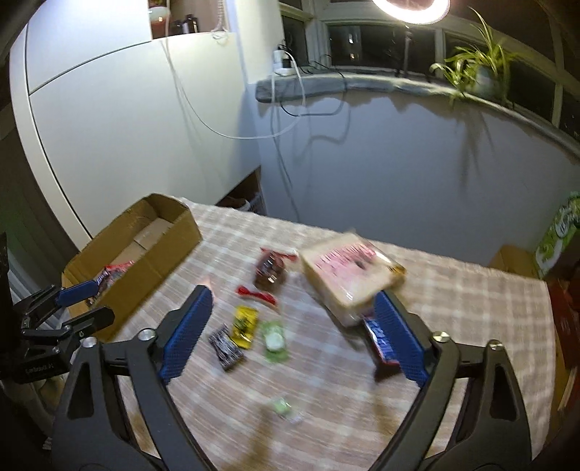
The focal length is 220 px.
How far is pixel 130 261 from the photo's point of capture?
0.33 metres

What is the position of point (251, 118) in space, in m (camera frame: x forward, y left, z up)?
(0.703, 0.135, 0.383)

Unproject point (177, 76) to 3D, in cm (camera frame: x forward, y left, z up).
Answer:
(40.2, 27.9, 37.6)

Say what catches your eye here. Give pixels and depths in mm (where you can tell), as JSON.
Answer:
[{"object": "blue bar", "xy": [379, 342], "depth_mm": 183}, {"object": "green packet", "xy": [274, 340], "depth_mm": 214}, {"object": "small green sweet", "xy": [285, 405], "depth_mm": 160}, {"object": "green carton", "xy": [558, 235]}, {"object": "black packet", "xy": [226, 349], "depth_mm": 204}, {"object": "yellow packet", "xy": [244, 322], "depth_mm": 227}]

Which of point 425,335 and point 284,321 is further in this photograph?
point 284,321

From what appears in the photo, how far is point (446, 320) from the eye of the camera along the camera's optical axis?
198mm

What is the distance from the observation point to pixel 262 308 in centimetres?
25.1

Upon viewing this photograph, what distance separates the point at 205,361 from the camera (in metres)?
0.20

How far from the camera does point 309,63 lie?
1043mm

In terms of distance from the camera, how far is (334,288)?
0.694ft

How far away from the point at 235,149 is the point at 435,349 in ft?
2.40

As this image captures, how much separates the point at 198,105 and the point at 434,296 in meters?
0.65

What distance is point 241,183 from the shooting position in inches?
32.88

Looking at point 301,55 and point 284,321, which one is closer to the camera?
point 284,321

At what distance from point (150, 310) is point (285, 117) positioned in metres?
0.64

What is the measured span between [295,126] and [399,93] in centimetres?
33.9

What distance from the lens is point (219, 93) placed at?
545 mm

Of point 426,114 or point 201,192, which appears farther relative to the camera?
point 201,192
